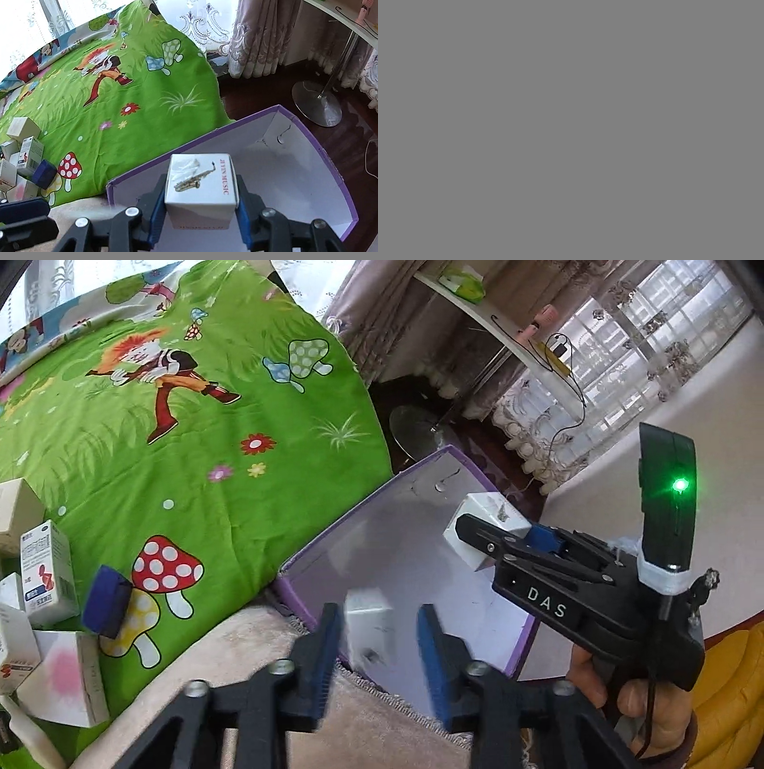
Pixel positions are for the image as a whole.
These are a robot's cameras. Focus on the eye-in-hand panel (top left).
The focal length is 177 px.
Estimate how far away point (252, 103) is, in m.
1.055
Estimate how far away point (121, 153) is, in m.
0.243
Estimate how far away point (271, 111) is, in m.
0.274
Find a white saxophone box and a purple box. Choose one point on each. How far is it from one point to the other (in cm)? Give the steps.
White saxophone box: pixel (201, 183), depth ≈ 10.1 cm
Purple box: pixel (285, 141), depth ≈ 30.7 cm
Gap across the image ≈ 15.8 cm
Depth gap = 30.7 - 10.1 = 20.6 cm
Distance = √(gap across the image² + depth gap²) = √(15.8² + 20.6²) = 26.0 cm
